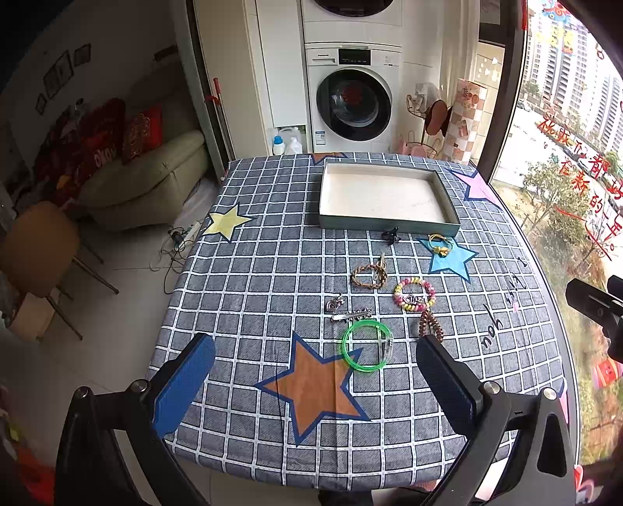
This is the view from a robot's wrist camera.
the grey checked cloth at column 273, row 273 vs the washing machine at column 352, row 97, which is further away The washing machine.
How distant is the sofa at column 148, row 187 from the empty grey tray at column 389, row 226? 120.1 centimetres.
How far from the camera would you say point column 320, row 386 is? 30.0 centimetres.
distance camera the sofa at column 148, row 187 99.3 centimetres.
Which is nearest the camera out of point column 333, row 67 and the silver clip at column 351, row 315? The silver clip at column 351, row 315.
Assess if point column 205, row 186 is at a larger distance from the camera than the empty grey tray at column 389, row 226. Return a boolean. True
